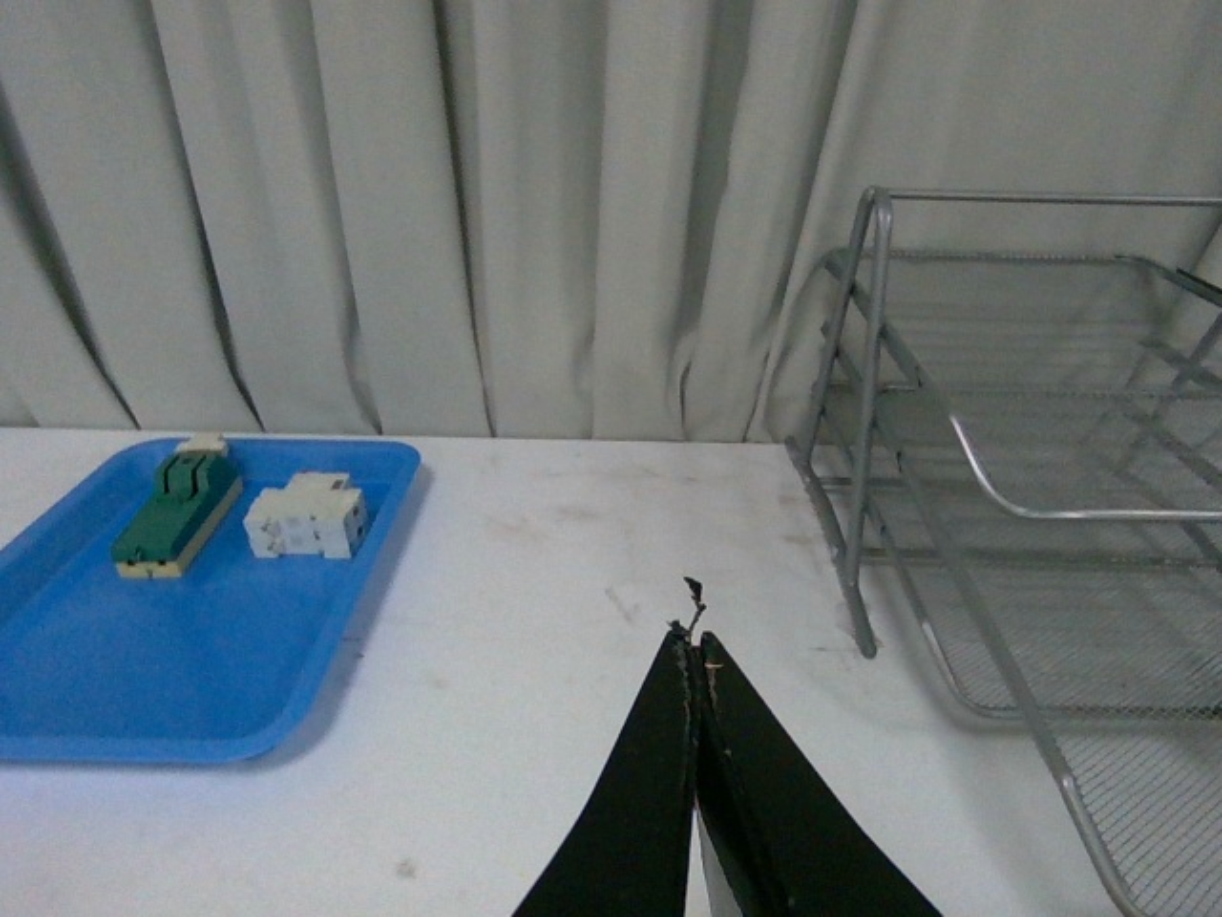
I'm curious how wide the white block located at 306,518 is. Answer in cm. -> The white block located at 306,518: about 9.0 centimeters.
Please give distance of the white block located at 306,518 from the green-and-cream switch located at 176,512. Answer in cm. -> 11.2 centimeters or so.
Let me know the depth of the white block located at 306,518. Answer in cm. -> Maybe 58.2 centimeters.
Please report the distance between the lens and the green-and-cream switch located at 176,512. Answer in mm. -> 599 millimeters, roughly.
